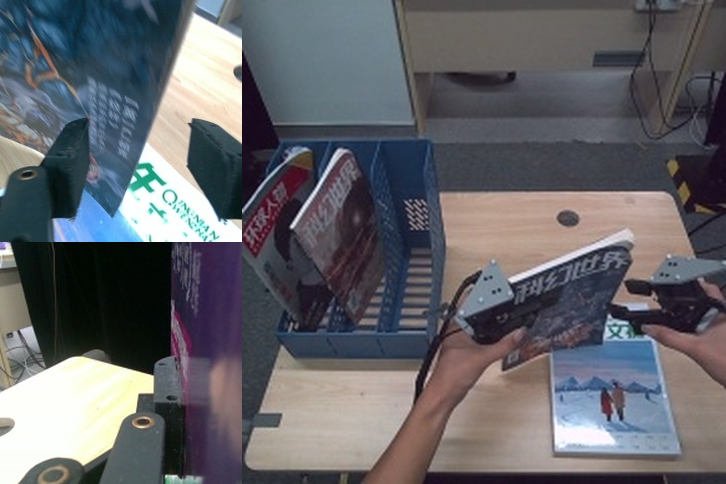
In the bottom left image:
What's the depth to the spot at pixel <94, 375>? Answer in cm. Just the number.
55.1
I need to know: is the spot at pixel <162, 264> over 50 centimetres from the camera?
Yep.
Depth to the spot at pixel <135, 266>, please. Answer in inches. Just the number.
54.8
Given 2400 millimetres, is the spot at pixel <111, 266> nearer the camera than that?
Yep.
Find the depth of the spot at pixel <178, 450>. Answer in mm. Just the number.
93
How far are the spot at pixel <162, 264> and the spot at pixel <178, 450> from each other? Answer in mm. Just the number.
1304
